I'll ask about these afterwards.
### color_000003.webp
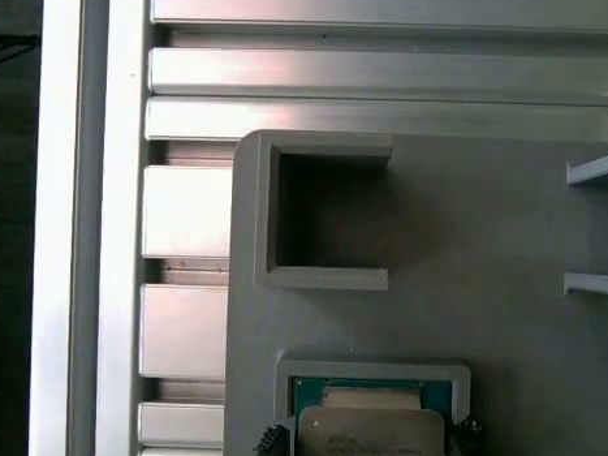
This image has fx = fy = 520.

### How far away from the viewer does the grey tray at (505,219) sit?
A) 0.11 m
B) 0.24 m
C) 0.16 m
C)

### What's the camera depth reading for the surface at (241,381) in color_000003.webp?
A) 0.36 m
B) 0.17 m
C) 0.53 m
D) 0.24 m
B)

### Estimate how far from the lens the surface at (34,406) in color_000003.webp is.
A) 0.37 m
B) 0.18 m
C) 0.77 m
B)

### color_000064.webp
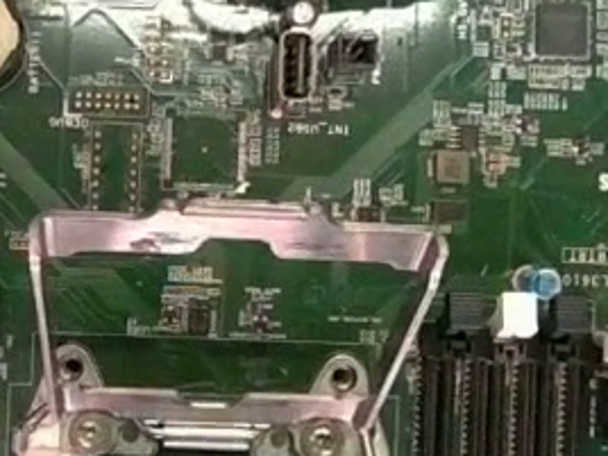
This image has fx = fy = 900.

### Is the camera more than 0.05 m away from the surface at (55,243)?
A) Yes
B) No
A)

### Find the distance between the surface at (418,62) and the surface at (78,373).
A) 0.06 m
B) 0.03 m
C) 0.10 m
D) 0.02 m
C)

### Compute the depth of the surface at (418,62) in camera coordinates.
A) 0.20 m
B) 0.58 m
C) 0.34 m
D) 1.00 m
A)

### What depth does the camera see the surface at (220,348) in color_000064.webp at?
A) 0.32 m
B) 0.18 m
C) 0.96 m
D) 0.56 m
B)

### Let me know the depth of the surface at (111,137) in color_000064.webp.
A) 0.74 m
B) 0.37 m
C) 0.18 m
C)

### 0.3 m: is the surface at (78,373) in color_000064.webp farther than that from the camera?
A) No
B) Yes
A)

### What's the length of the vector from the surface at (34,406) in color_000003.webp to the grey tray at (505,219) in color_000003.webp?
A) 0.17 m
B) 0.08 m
A)

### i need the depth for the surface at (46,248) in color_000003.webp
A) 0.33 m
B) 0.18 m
B)

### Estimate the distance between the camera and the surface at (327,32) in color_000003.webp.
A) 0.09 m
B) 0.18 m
B)

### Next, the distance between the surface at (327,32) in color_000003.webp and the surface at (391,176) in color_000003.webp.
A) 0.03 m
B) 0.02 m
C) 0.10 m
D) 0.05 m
D)

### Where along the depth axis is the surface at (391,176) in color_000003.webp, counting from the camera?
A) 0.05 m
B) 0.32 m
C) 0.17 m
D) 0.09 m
C)

